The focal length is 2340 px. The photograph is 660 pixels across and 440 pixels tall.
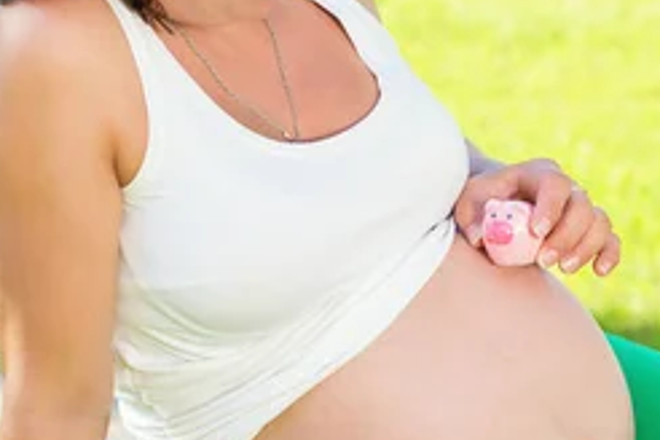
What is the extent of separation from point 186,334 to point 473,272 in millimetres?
338

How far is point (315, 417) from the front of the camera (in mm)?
2376

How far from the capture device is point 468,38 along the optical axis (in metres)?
8.81

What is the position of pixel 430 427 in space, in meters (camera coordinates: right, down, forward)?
(0.10, 0.21, 2.38)

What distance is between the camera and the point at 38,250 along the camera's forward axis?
2.27 m

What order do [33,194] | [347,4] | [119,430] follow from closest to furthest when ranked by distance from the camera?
[33,194] < [347,4] < [119,430]

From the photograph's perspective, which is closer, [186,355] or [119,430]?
[186,355]

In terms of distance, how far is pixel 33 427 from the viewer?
228cm

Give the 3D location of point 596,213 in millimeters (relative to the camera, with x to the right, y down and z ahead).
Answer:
(294, -8, 2597)

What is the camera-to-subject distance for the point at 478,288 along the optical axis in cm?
251

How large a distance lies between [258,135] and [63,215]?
230 millimetres

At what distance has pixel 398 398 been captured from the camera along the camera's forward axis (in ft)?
7.83

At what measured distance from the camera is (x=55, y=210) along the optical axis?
2.26 m

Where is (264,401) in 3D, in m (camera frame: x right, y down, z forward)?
(-0.07, 0.18, 2.37)

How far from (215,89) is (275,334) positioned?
0.87 feet

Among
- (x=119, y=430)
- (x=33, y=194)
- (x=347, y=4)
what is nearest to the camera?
(x=33, y=194)

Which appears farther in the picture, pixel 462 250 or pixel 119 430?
pixel 119 430

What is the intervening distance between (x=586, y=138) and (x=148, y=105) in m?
4.96

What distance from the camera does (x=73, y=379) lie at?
2.29 m

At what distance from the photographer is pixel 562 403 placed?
249 cm

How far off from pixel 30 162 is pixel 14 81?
0.28 ft

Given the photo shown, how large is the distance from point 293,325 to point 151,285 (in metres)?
0.15

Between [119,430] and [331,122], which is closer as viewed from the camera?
[331,122]
